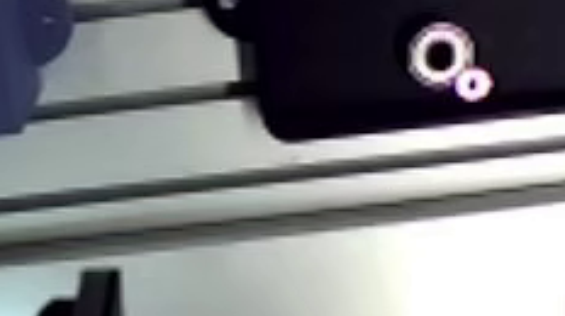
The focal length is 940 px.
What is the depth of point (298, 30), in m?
0.460
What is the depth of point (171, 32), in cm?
47.0
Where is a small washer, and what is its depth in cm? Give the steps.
Pixel: (439, 37)
Edges: (415, 79), (464, 31)
Apparent size = sqrt((464 - 415)^2 + (79 - 31)^2) = 69 px
True size: about 3.5 cm
Distance = focal length * true size / apparent size = 940 * 3.5 / 69 = 47.7 cm
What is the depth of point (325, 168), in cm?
50.3
